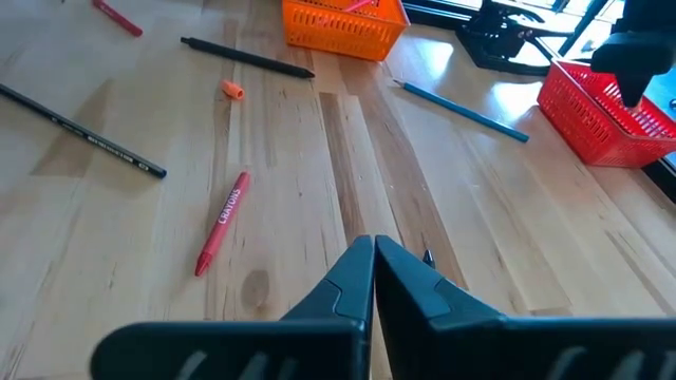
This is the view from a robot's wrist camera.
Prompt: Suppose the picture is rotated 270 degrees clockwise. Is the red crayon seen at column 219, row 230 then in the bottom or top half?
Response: bottom

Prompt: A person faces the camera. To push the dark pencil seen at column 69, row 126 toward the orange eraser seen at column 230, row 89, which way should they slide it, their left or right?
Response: left

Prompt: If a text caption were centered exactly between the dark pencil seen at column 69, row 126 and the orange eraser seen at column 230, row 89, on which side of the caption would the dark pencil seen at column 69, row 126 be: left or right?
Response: left

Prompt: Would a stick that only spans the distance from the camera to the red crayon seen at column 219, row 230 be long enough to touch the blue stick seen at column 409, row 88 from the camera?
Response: no

